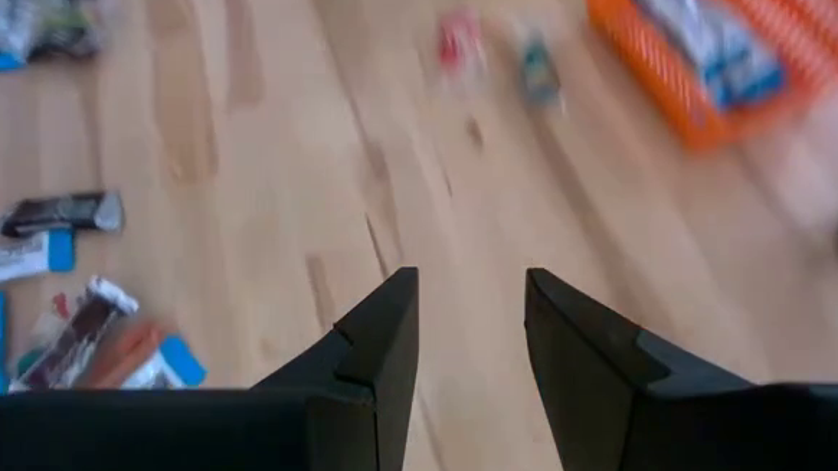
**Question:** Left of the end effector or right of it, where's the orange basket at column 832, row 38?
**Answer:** Right.

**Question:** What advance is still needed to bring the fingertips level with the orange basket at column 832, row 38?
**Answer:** Around 7.4 inches.

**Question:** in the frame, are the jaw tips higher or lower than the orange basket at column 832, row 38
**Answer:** Lower.

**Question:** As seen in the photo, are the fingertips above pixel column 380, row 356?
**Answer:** Yes.

